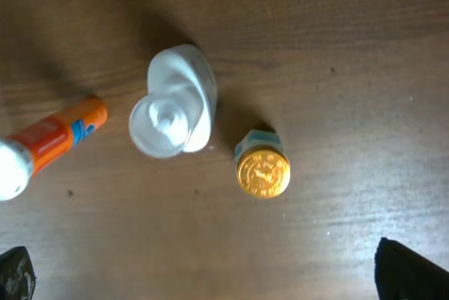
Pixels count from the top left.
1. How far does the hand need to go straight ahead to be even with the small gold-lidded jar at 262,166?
Close to 15.1 cm.
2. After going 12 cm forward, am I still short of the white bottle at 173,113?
No
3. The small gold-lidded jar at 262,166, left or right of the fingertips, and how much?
I'd say 5.2 cm to the right.
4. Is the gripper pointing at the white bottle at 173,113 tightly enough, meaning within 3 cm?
Yes
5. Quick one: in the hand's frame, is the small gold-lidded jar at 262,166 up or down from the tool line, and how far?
Go 5.2 cm down.
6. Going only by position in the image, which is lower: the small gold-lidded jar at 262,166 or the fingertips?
The fingertips are lower in the image.
